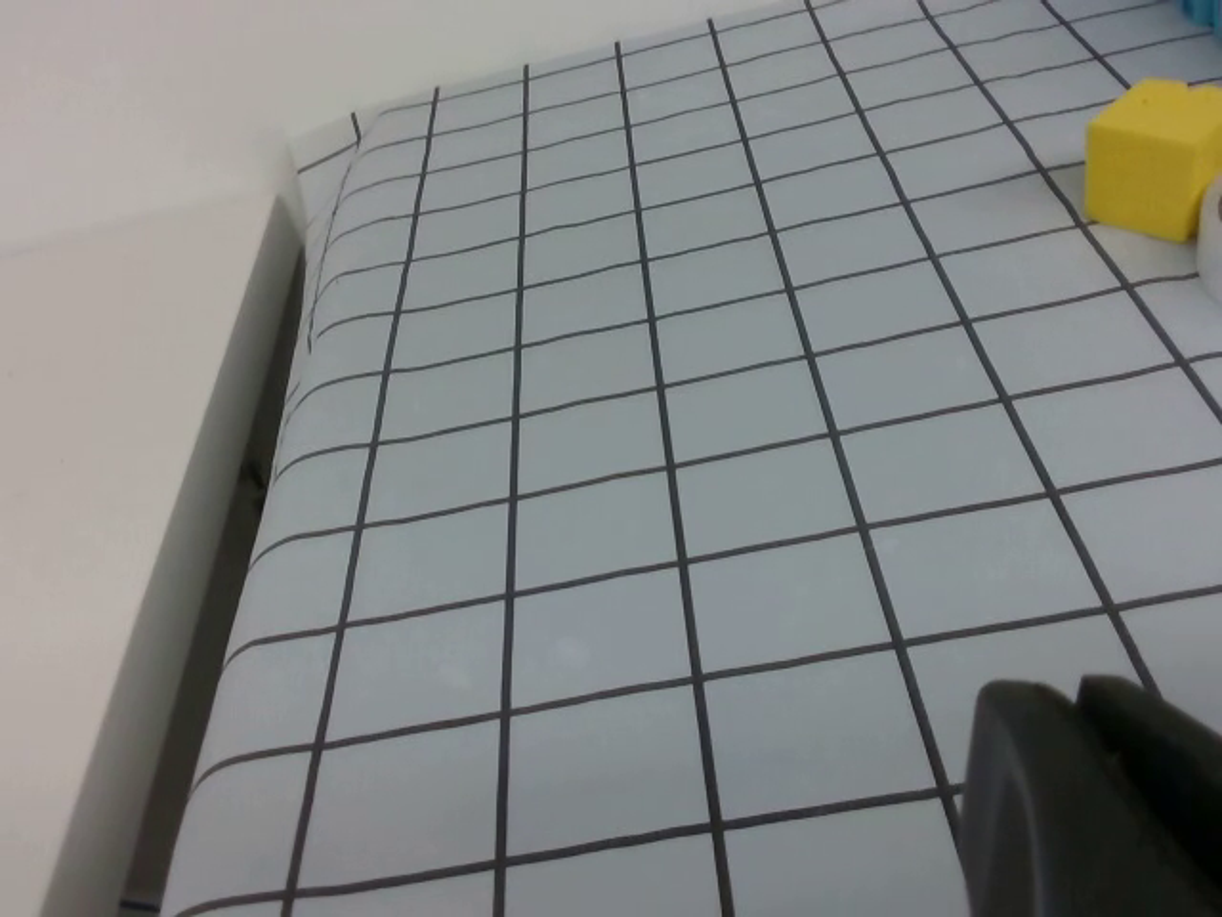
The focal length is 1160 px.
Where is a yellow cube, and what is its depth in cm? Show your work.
Location: (1150, 157)
Edges: (1153, 79), (1153, 237)
Span in pixels = 237 - 79 = 158 px
True span ~ 5.1 cm
Depth = focal length * true span / span in pixels = 1160 * 5.1 / 158 = 37.4 cm
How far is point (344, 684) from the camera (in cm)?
30.0
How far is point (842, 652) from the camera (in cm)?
27.2
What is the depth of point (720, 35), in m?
0.57
